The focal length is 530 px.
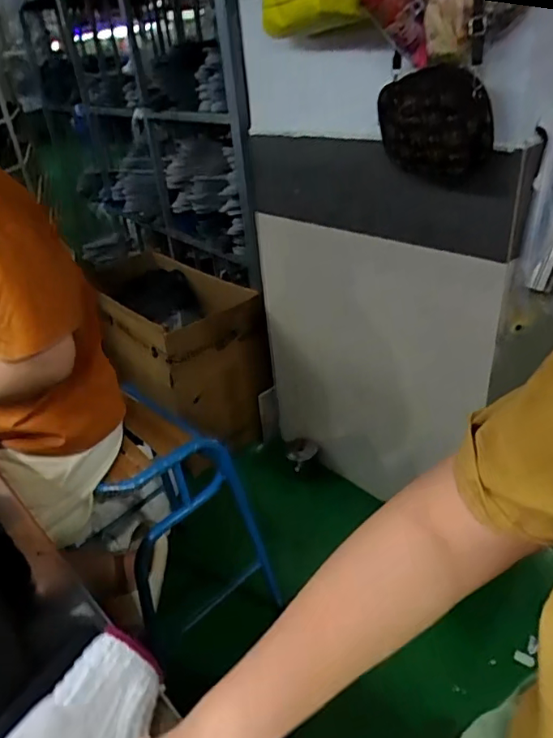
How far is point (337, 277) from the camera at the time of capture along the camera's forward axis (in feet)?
4.594

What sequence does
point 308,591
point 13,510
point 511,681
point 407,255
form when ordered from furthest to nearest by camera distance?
point 407,255
point 511,681
point 13,510
point 308,591

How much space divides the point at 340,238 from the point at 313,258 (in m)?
0.088

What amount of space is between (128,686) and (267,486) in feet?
4.276

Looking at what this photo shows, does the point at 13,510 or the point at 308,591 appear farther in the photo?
the point at 13,510

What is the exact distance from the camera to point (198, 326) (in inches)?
58.36

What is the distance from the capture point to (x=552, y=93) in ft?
2.596

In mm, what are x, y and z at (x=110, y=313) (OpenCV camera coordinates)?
(-569, -191, 1823)

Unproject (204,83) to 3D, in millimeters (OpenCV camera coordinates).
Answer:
(-210, -836, 1558)

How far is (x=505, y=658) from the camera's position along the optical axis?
1.121m

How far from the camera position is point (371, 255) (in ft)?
4.483

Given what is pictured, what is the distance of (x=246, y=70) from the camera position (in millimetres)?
963

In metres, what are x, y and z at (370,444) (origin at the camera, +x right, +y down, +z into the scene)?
(0.274, 0.220, 1.539)

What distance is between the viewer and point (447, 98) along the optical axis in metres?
0.776

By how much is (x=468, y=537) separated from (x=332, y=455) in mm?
1313

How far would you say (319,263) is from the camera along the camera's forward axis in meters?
1.369

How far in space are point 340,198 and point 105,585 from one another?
0.964 meters

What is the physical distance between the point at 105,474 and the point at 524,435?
0.756 metres

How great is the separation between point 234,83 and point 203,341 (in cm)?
71.8

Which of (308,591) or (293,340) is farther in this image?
(293,340)

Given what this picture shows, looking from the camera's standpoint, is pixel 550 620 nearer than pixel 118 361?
Yes

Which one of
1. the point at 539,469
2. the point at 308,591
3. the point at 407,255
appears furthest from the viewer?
the point at 407,255

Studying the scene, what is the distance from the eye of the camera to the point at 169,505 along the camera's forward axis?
4.791 feet
